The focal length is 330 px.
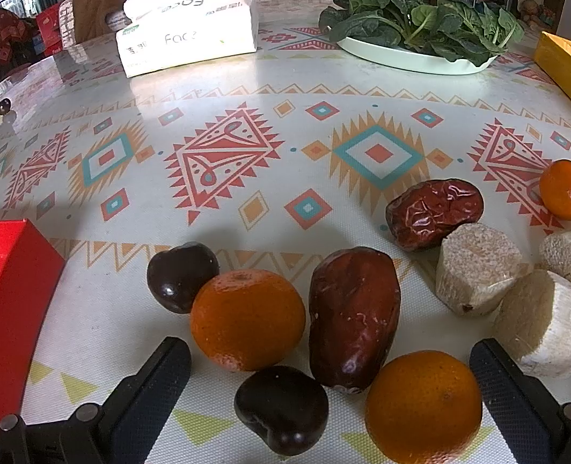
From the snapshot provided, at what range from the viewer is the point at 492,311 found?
0.363 feet

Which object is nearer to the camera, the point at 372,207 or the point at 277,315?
the point at 277,315

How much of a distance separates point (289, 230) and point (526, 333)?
0.10m

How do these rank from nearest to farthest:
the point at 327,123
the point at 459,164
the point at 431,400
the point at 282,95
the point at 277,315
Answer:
the point at 431,400, the point at 277,315, the point at 459,164, the point at 327,123, the point at 282,95

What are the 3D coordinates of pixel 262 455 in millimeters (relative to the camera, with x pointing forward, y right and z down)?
(91, -10, 73)

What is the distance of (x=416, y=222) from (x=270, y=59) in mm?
234

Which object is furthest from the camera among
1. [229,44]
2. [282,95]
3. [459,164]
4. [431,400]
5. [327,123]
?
[229,44]

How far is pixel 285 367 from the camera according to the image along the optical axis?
0.305 feet

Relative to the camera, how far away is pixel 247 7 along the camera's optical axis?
250mm

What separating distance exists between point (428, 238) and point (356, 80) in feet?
0.56

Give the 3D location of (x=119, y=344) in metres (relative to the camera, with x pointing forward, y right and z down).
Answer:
(0.122, -0.072, 0.046)

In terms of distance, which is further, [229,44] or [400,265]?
[229,44]

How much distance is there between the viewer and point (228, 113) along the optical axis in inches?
8.65

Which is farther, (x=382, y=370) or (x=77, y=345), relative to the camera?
(x=77, y=345)

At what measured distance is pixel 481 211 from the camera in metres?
0.12

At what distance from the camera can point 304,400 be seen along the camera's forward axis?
0.08 m

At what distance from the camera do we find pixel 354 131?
0.19 metres

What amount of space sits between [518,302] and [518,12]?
390.6 centimetres

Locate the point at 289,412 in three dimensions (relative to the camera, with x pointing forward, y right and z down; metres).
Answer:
(0.080, 0.000, 0.049)

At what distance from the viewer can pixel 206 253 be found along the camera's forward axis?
0.398 ft

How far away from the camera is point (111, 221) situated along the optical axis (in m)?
0.17

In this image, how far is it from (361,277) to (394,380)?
32 mm

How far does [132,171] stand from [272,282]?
0.14 meters
